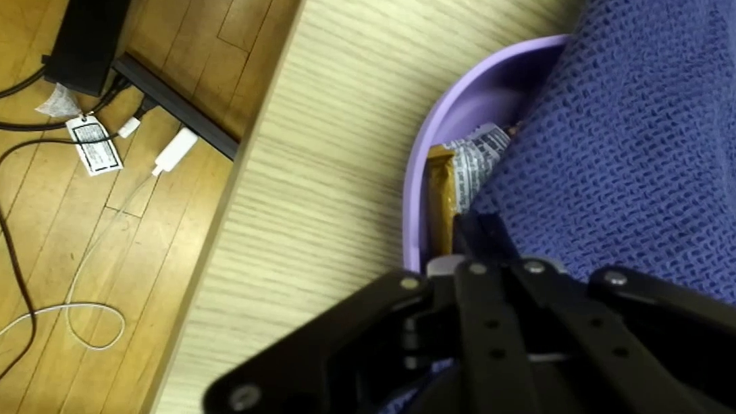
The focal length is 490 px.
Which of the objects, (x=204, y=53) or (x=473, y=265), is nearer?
(x=473, y=265)

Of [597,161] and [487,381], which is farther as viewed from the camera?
[597,161]

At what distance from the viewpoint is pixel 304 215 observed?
0.190 m

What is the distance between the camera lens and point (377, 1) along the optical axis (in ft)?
0.619

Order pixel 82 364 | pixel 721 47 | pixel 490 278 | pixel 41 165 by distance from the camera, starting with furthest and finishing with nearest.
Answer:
pixel 82 364 > pixel 41 165 > pixel 721 47 > pixel 490 278

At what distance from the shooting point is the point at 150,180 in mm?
841

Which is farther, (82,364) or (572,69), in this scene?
(82,364)

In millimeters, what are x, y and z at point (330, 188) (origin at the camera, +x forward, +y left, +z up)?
(192, 14, 7)

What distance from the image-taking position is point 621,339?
8.9cm

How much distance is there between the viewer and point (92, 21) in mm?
713

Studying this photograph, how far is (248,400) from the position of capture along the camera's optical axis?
8.5 centimetres

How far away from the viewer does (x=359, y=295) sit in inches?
4.56

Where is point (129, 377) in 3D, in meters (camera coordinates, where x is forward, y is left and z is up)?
(0.874, 0.409, -0.293)

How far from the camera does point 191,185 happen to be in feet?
2.832

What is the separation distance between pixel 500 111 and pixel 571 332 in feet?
0.446

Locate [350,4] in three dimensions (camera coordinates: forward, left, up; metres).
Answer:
(0.185, 0.007, 0.077)

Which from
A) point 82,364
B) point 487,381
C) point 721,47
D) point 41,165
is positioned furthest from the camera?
point 82,364

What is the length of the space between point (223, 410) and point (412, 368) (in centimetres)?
5.1

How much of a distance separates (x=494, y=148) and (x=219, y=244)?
10.9cm

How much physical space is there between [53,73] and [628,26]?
0.758m

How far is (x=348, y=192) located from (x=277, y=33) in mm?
754

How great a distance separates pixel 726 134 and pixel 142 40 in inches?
32.72

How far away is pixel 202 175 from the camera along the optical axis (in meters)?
0.866
